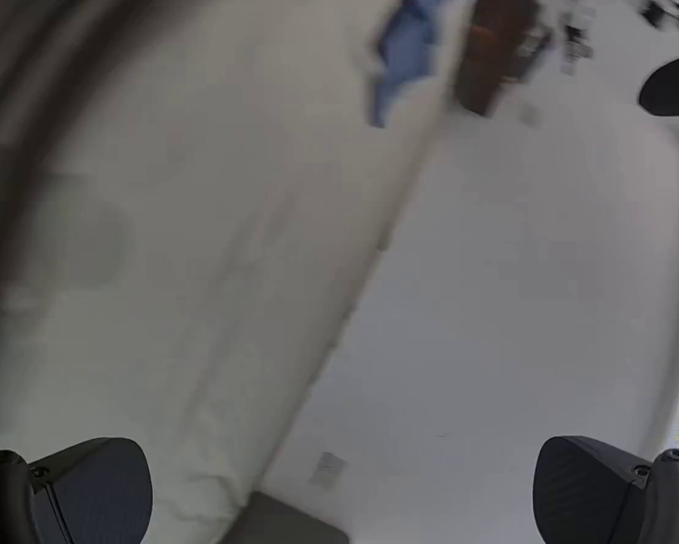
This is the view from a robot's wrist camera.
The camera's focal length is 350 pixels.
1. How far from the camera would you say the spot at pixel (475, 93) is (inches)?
Around 65.9 inches.
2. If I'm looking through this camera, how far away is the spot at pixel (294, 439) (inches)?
I'd say 56.8 inches.
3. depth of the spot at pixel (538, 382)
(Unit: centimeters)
Close to 146.3 centimeters.
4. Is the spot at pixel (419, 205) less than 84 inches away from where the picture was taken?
Yes
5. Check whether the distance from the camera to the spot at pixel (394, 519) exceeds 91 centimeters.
Yes
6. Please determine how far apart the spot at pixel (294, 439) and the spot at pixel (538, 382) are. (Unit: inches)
Somewhere around 47.2 inches.
